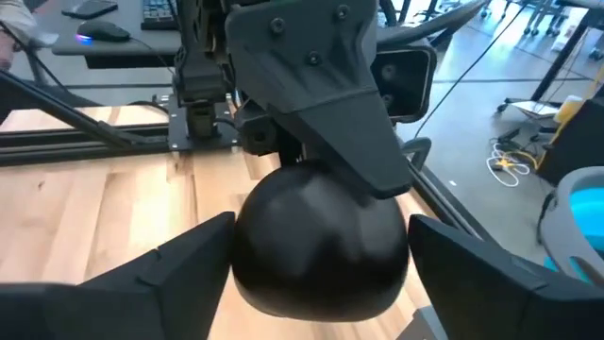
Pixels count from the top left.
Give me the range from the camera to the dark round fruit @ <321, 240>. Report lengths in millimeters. Close to 90 millimeters.
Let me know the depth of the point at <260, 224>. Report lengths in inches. Approximately 3.8 inches.
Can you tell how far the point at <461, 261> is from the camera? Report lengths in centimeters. Depth: 7.8 centimeters.
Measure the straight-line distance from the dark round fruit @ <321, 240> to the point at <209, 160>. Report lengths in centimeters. My estimate is 51.0 centimeters.
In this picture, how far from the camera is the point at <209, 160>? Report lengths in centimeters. It's 56.7 centimeters away.
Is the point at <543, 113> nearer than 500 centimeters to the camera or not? yes
